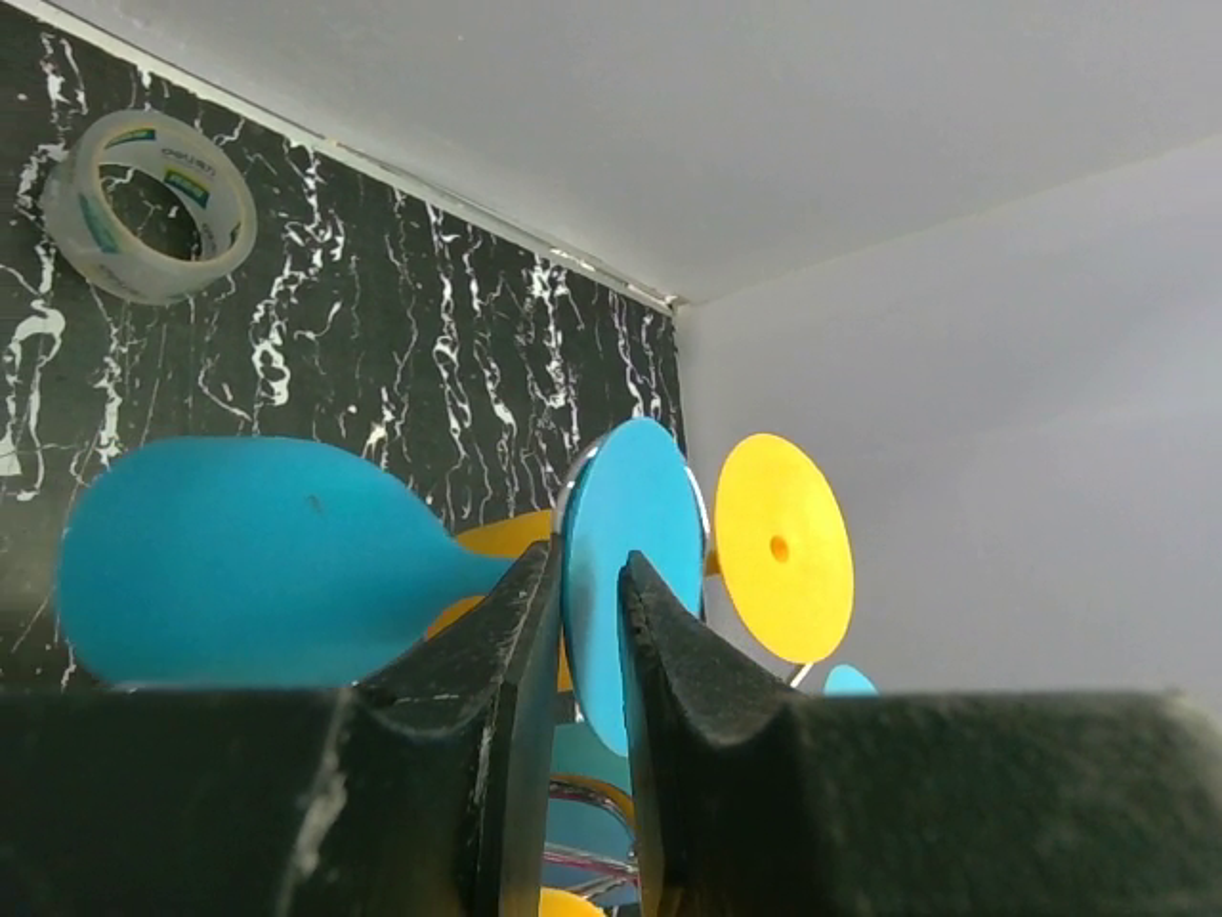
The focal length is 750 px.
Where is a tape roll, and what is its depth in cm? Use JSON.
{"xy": [155, 144], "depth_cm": 41.7}
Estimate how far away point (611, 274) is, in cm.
85.1
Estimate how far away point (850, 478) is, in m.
0.833
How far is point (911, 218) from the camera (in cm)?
80.0
